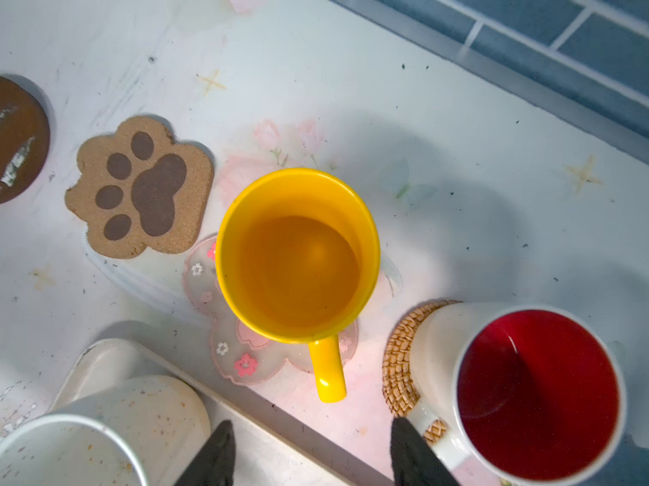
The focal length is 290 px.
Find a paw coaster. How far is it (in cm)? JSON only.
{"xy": [137, 197], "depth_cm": 25.3}
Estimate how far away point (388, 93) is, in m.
0.261
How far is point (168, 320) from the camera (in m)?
0.245
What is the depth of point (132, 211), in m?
0.251
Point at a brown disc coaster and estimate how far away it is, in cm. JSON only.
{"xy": [401, 395], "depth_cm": 22.8}
